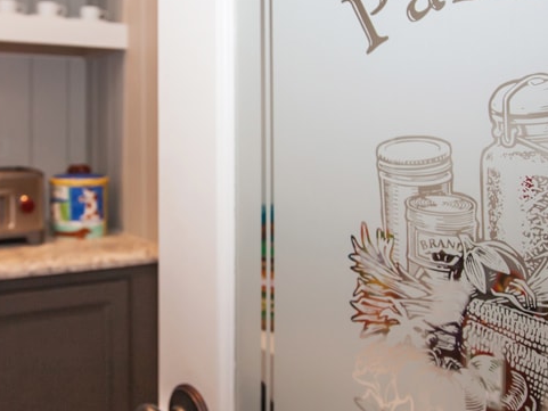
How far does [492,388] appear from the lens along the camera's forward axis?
0.44m

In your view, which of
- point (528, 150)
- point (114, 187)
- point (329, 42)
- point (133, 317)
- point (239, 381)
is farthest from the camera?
point (114, 187)

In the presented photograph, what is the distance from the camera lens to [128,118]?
208 cm

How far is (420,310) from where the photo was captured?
19.0 inches

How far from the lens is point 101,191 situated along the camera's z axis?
203 centimetres

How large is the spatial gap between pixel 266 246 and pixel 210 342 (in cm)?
12

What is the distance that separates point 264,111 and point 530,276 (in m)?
0.28

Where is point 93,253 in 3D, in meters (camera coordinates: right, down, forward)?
(-0.48, 0.13, 1.77)

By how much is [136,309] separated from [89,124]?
822mm

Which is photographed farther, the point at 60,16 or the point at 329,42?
the point at 60,16

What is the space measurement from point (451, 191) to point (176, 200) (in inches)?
13.5

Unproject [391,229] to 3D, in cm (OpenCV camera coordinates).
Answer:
(8, 2, 50)

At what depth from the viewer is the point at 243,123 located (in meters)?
0.63

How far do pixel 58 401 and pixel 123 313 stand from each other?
0.28 meters

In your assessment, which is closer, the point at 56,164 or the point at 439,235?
the point at 439,235

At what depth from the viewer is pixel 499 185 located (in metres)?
0.43

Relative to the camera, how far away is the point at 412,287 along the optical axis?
490 millimetres

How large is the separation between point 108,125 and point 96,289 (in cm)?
68

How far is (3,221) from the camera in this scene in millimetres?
1785

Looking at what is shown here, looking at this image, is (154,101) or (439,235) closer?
(439,235)

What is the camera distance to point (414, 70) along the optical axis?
1.57 feet

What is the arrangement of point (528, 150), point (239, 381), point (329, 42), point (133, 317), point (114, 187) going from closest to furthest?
point (528, 150) → point (329, 42) → point (239, 381) → point (133, 317) → point (114, 187)

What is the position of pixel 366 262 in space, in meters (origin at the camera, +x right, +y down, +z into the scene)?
(0.07, 0.04, 0.52)
